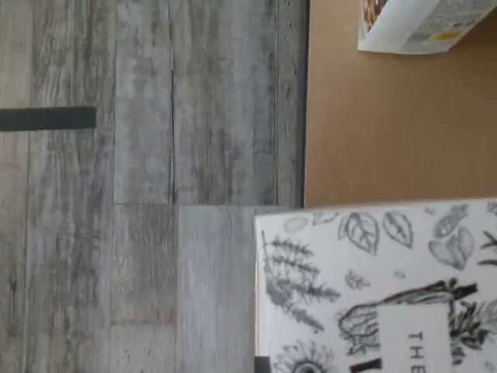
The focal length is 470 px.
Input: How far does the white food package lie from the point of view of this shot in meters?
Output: 0.260 m
